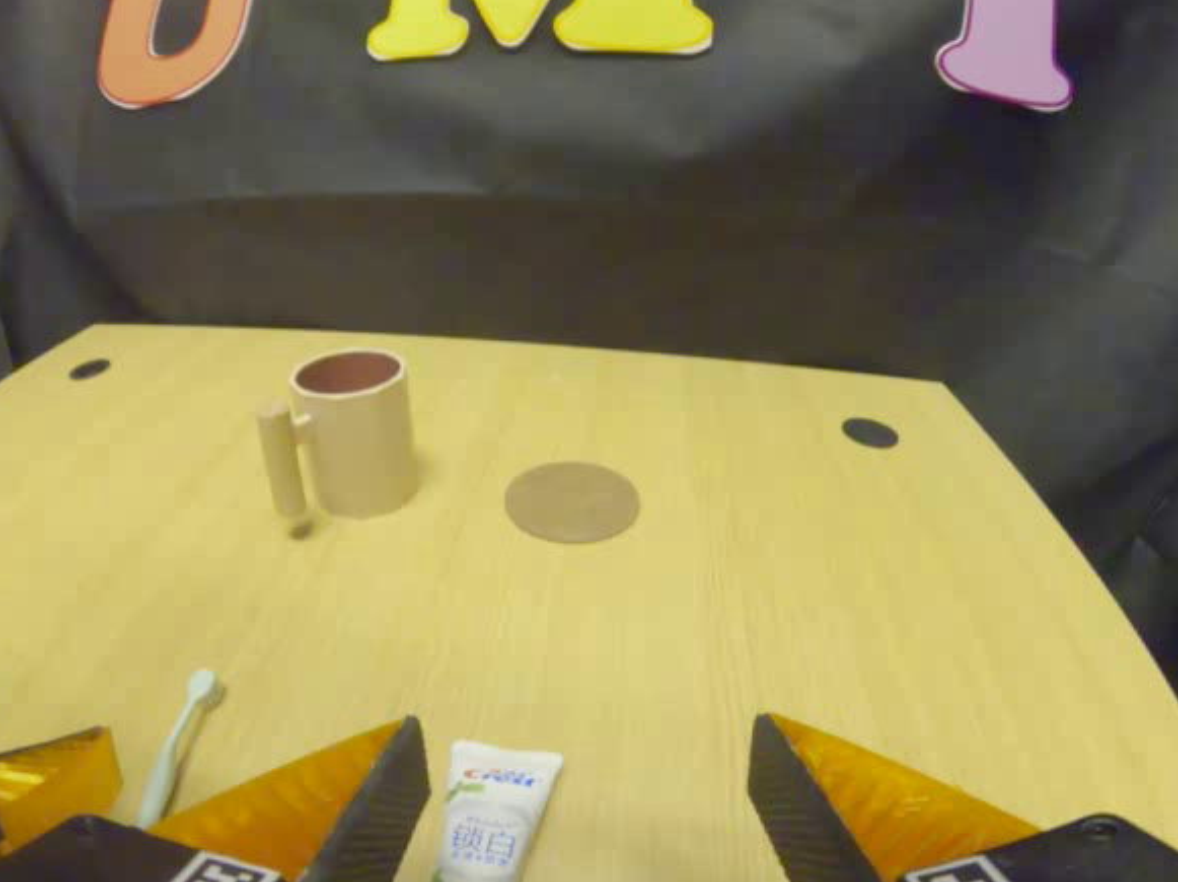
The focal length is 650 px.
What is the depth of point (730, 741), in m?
0.273
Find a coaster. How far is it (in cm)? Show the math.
Position in the image: (572, 501)
Endpoints: (505, 502), (637, 502)
Size in the image = 637 − 505 = 132 px
Physical size ≈ 8.8 cm
Distance = focal length × physical size / size in the image = 650 × 8.8 / 132 = 43.3 cm
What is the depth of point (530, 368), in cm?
61.6
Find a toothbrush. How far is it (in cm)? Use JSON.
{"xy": [203, 694], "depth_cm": 25.4}
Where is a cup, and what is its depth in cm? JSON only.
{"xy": [347, 420], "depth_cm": 36.5}
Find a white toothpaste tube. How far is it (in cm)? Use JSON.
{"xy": [501, 779], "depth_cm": 24.2}
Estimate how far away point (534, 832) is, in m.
0.220
